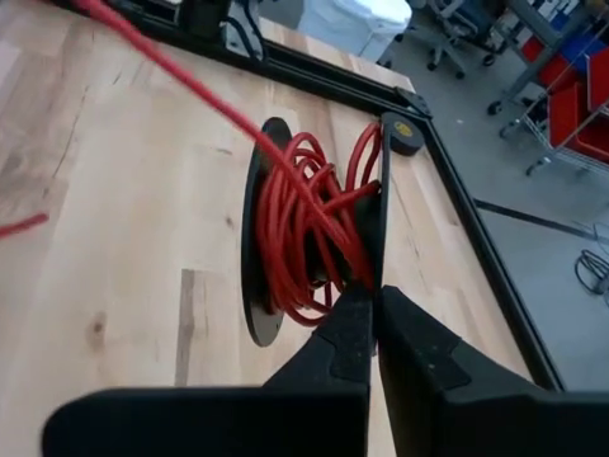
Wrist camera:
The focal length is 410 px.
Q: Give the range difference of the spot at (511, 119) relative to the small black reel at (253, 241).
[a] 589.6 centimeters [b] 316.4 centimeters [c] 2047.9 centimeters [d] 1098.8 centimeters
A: [b] 316.4 centimeters
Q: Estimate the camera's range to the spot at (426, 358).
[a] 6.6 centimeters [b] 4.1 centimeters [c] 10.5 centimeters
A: [a] 6.6 centimeters
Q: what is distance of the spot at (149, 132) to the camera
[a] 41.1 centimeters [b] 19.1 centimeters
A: [a] 41.1 centimeters
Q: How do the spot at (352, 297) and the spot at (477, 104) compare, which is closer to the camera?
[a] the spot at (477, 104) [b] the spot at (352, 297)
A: [b] the spot at (352, 297)
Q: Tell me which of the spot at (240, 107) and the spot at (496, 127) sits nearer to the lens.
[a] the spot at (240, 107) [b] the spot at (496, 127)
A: [a] the spot at (240, 107)
